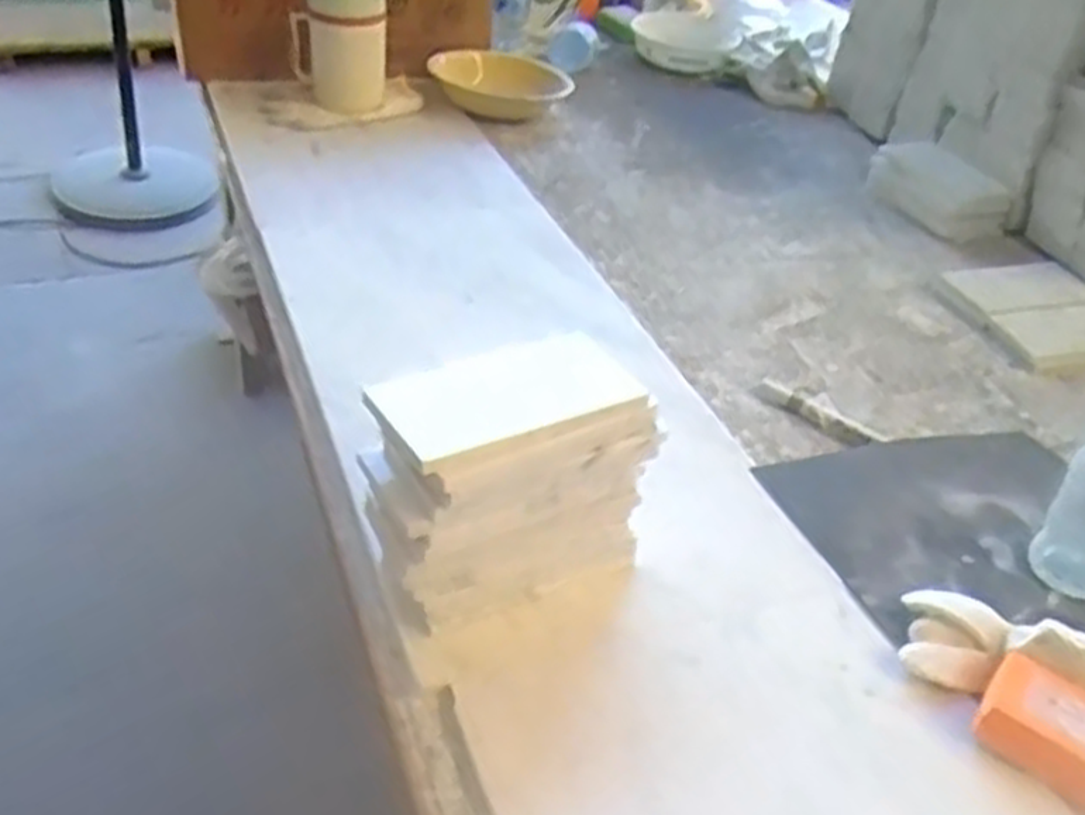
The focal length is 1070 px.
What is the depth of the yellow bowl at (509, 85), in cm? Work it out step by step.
Edges: (426, 66), (575, 88)
Physical size: about 18.9 cm
Size in pixels = sqrt((575 - 426)^2 + (88 - 66)^2) = 151 px
Depth = focal length * physical size / size in pixels = 1070 * 18.9 / 151 = 133.9 cm
